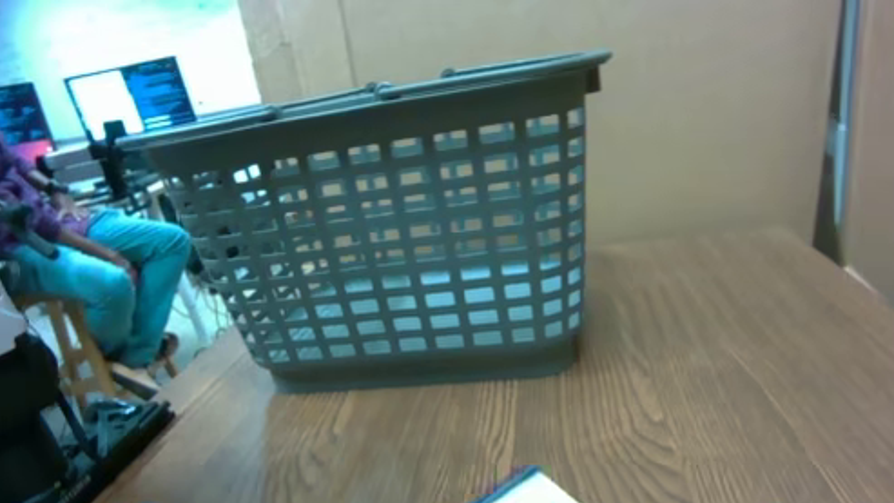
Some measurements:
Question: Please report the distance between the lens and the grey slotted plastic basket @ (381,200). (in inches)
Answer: 19.6 in

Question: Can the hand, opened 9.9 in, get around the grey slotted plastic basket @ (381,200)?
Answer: No

